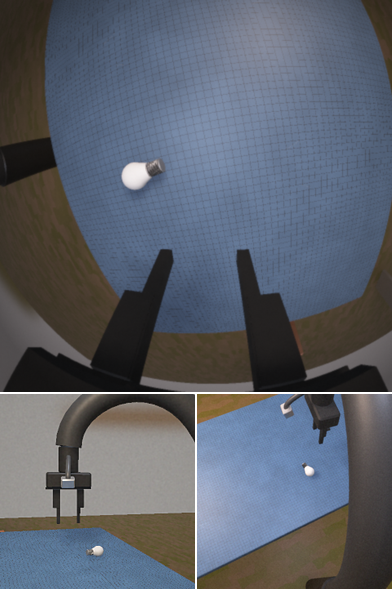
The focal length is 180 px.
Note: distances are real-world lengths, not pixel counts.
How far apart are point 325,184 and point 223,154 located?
5.36 inches

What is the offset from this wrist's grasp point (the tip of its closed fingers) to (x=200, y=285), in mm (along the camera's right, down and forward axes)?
(-1, 95, 129)

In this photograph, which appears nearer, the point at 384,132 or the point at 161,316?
the point at 384,132

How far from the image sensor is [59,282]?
5.296ft

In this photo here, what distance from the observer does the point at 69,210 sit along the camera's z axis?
1194 millimetres

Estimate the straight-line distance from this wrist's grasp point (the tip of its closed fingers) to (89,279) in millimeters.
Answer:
1844

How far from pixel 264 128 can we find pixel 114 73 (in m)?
0.195

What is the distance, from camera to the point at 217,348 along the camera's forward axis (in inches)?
64.48

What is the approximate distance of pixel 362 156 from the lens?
0.168 meters

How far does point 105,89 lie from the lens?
18.7 cm

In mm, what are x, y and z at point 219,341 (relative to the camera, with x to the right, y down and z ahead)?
(217, 1590, 1557)

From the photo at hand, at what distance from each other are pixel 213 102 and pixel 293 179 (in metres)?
0.128

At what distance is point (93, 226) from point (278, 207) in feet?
0.889

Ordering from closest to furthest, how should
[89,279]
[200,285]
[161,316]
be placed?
[200,285] → [161,316] → [89,279]

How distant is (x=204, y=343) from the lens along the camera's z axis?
161.8 centimetres

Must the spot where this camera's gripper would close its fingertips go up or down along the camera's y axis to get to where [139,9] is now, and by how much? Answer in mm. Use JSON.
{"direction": "up", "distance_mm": 289}

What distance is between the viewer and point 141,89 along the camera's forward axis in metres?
0.183

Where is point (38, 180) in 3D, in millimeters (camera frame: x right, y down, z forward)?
(-1360, -126, 1161)

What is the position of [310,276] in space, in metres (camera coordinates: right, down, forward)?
(0.185, 0.135, 0.241)

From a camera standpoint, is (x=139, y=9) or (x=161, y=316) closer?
(x=139, y=9)

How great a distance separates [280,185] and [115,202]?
8.47 inches

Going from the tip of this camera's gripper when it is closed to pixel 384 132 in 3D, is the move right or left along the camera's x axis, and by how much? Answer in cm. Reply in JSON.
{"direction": "right", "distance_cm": 25.8}

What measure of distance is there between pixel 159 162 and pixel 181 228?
0.301 feet

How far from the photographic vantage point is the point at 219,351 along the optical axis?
1672mm

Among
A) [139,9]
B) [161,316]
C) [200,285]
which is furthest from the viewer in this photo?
[161,316]

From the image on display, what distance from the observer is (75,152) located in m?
0.221
